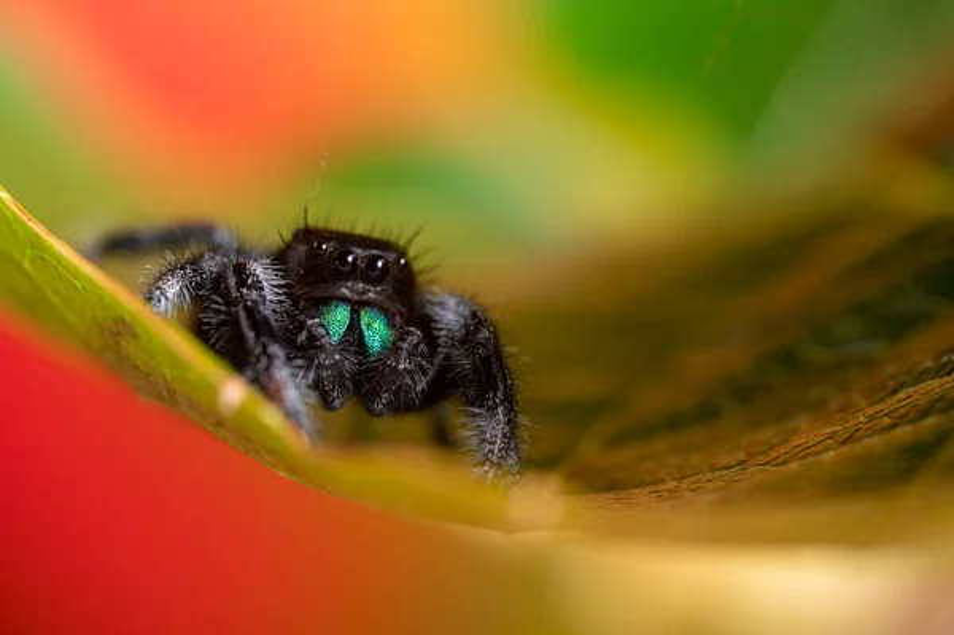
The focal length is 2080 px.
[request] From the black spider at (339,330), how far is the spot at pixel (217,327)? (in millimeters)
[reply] 3 millimeters
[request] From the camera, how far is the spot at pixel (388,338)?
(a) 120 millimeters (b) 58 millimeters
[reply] (b)
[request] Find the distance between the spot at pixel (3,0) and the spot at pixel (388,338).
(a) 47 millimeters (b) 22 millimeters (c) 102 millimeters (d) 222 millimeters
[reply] (b)
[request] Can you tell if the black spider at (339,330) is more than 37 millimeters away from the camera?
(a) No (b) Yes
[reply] (b)
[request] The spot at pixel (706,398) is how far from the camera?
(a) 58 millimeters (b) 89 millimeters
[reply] (a)
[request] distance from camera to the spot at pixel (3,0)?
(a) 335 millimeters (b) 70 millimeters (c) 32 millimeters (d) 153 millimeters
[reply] (b)
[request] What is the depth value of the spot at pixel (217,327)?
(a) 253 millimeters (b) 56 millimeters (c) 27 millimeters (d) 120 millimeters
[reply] (b)
